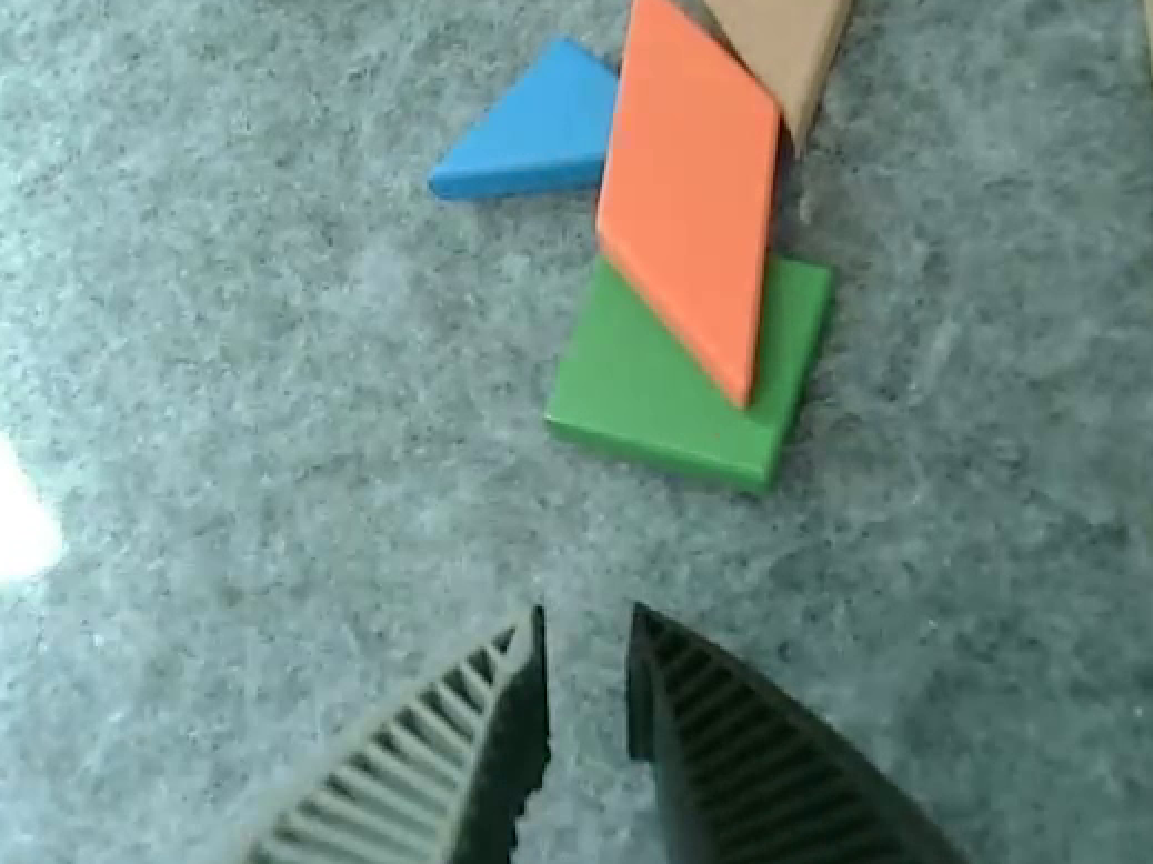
Q1. Tell me: right or left, which way does the tan triangle at (794, 3) have to move to be centred across the width of the photo?
1: left
2: right
A1. 1

Q2. Hey, can you tell me if the light blue triangle at (527, 132) is narrower than 1 centimetre?
1: Yes
2: No
A2. 2

Q3. Which side is the light blue triangle at (527, 132) on compared to the tan triangle at (794, 3) in the image, right or left?
1: left
2: right
A3. 1

Q4. The green square is the goal: which vertical direction on screen gets the tan triangle at (794, 3) there?
1: up
2: down
A4. 2

Q5. For moving the orange parallelogram to the tan triangle at (794, 3), state the direction in the image: up or down.
1: down
2: up
A5. 2

Q6. On the screen, which way vertically is the green square from the light blue triangle at (527, 132)? Up or down?
1: up
2: down
A6. 2

